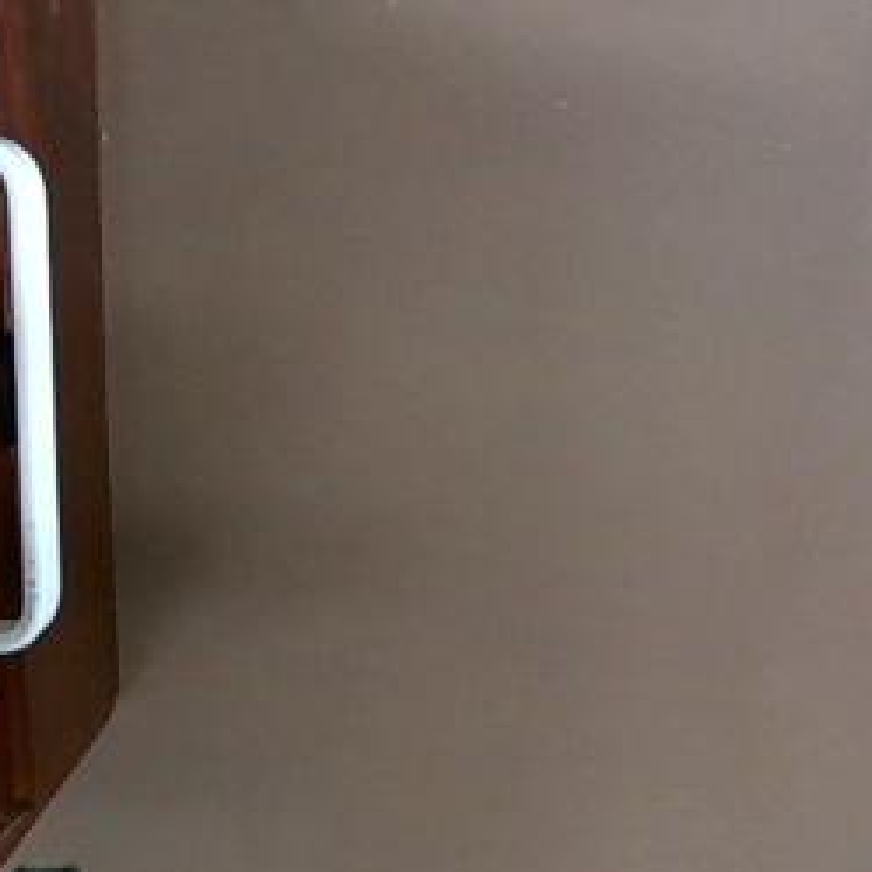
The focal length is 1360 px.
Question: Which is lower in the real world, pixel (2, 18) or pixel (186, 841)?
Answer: pixel (186, 841)

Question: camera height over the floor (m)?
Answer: about 0.579m

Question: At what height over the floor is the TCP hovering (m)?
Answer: about 0.430m

